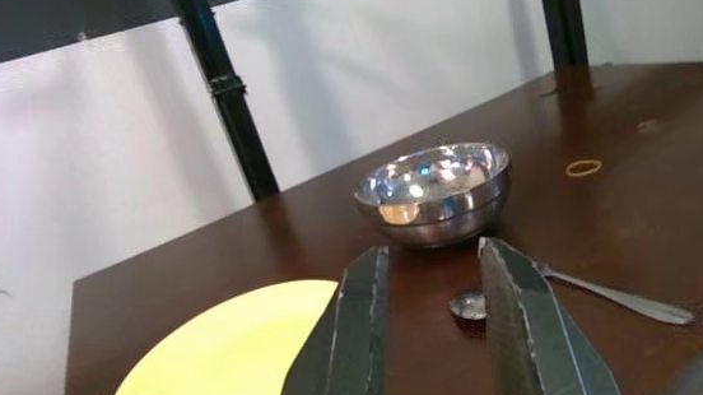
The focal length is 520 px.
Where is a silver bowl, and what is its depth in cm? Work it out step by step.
Position in the image: (410, 208)
Edge pixels: (365, 214), (510, 178)
Span in pixels = √((510 - 365)² + (214 - 178)²) = 149 px
True span ≈ 13.8 cm
Distance = focal length · true span / span in pixels = 520 · 13.8 / 149 = 48.2 cm
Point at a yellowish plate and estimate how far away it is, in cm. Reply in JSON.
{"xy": [204, 389], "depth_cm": 39.7}
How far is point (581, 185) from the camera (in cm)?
54.2
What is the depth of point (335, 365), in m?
0.07
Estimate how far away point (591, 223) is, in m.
0.47
